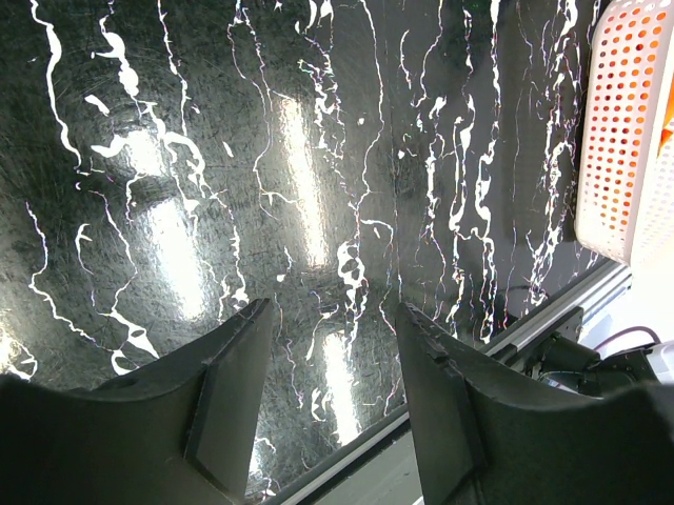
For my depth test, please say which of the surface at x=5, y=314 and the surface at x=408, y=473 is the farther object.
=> Of the two, the surface at x=5, y=314 and the surface at x=408, y=473, the farther is the surface at x=408, y=473.
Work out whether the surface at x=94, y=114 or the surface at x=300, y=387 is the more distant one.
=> When the surface at x=94, y=114 and the surface at x=300, y=387 are compared by camera distance, the farther is the surface at x=300, y=387.
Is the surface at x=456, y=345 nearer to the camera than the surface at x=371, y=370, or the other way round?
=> Of the surface at x=371, y=370 and the surface at x=456, y=345, the shallower in depth is the surface at x=456, y=345.
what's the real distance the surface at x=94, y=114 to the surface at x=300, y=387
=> The segment joining the surface at x=94, y=114 and the surface at x=300, y=387 has a length of 23.9 centimetres.
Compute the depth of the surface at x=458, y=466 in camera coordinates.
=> By my estimate, the surface at x=458, y=466 is 7.5 centimetres from the camera.
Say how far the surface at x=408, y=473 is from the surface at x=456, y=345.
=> The surface at x=408, y=473 and the surface at x=456, y=345 sit about 43.8 centimetres from each other.
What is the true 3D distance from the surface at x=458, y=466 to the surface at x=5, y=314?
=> In the real scene, the surface at x=458, y=466 and the surface at x=5, y=314 are separated by 22.4 centimetres, point to point.
